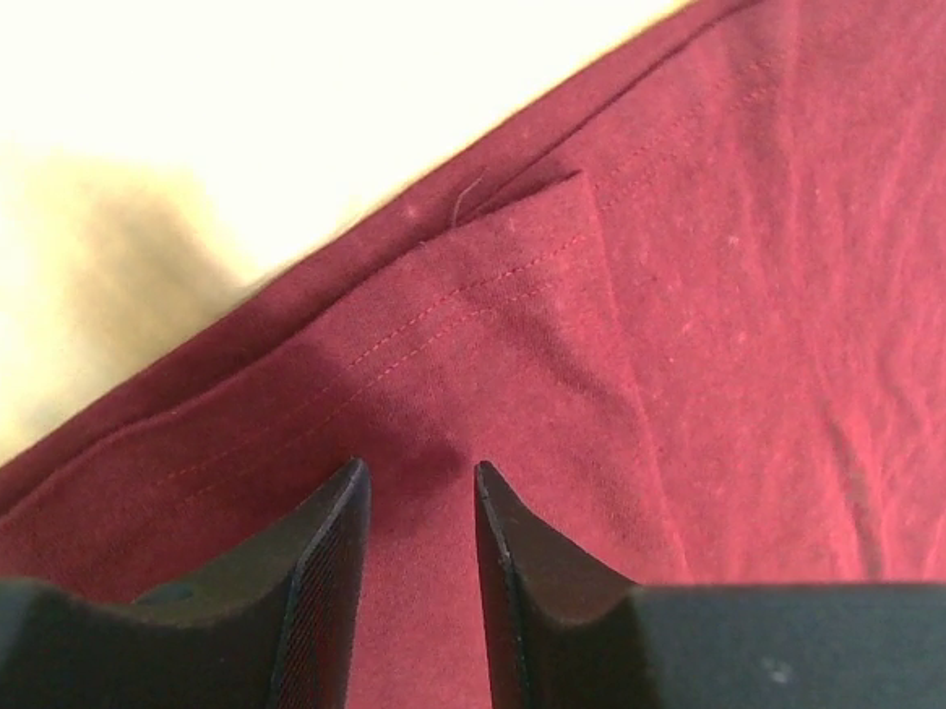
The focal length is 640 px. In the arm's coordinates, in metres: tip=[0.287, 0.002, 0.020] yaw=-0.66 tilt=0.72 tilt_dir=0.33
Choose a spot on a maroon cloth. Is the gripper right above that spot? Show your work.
Maroon cloth: pixel (679, 312)
Going straight down, the gripper lands at: (409, 471)
Offset right in the image ≈ 0.082 m
Offset up in the image ≈ 0.032 m
Image right, in the arm's axes = (cos(yaw), sin(yaw)) = (cos(-0.66), sin(-0.66)) = (0.790, -0.613)
Image up, in the arm's axes = (-sin(yaw), cos(yaw)) = (0.613, 0.790)
Move = offset right * image right + offset up * image up = 0.082 * (0.790, -0.613) + 0.032 * (0.613, 0.790) = (0.084, -0.025) m
Target = tip + move = (0.287, 0.002) + (0.084, -0.025) = (0.371, -0.023) m
Length of the move = sqrt(0.084^2 + (-0.025)^2) = 0.088 m
Lined up (within 0.02 m)? 0.088 >= 0.02, so no
